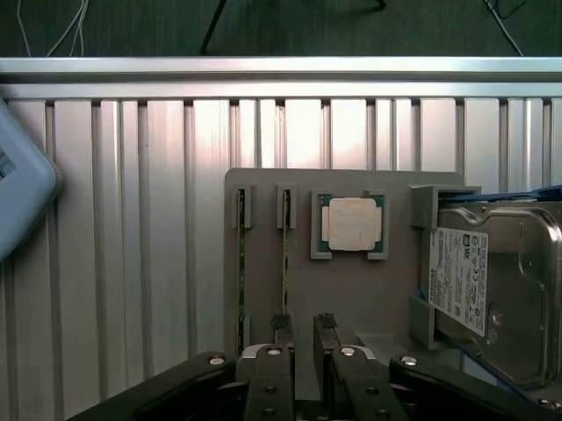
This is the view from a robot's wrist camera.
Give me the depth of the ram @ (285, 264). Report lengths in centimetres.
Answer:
The z-distance from the camera to the ram @ (285, 264) is 28.9 centimetres.
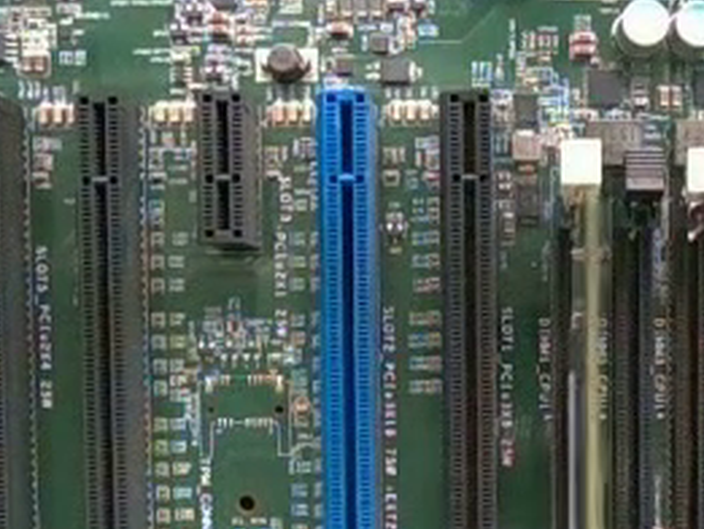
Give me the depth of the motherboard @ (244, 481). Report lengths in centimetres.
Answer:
The z-distance from the camera to the motherboard @ (244, 481) is 19.2 centimetres.
